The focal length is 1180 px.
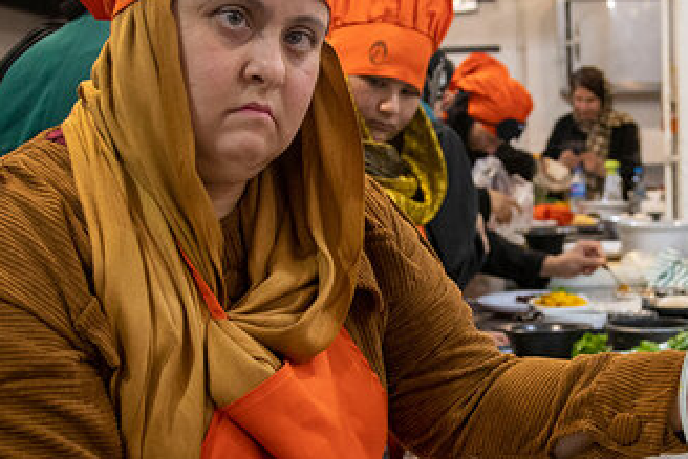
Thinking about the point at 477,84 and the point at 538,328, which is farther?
the point at 477,84

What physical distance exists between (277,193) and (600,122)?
20.4 feet

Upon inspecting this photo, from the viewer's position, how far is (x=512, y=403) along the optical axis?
1410 millimetres

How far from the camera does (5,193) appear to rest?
1.10 meters

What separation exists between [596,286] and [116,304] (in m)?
2.31

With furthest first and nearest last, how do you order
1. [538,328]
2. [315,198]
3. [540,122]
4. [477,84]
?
[540,122] → [477,84] → [538,328] → [315,198]

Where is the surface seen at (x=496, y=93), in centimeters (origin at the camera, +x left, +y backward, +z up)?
(-68, -525, 61)

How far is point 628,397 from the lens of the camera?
1.28 m

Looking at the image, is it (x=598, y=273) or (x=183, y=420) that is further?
(x=598, y=273)

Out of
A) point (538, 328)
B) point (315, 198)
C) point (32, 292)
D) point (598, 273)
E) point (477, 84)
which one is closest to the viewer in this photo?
point (32, 292)

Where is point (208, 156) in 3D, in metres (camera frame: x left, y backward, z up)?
(0.13, -1.22, 0.07)

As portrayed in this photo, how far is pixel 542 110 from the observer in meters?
8.98

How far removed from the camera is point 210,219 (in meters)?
1.18

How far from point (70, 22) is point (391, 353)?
0.82m

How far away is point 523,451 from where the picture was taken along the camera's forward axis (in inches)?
55.3

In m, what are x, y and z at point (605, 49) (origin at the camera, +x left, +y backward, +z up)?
(-1.90, -8.47, 1.32)

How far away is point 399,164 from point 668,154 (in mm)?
1769

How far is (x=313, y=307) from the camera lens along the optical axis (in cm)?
121

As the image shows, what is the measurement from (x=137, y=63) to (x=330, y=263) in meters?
0.28

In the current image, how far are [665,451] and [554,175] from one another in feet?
16.5

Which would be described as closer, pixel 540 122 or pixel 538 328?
pixel 538 328

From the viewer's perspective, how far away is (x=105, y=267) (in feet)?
3.60

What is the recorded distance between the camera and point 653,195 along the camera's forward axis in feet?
20.9
